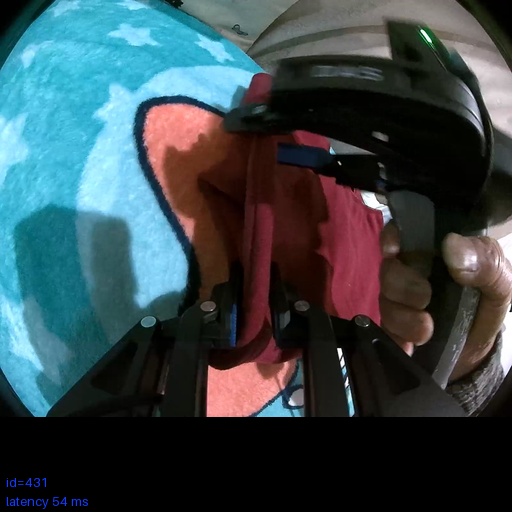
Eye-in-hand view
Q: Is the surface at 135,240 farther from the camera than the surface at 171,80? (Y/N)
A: N
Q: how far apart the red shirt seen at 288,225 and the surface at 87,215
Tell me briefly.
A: About 150 mm apart.
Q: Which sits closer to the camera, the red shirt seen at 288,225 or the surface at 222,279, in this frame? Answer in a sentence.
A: The surface at 222,279 is nearer.
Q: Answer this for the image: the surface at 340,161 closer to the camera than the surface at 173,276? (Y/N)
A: N
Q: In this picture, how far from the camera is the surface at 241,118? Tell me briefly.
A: Looks like 110 mm.
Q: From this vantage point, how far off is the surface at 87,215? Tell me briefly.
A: 80 mm from the camera.
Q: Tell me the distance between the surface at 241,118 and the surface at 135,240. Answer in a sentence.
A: I'd say 96 mm.
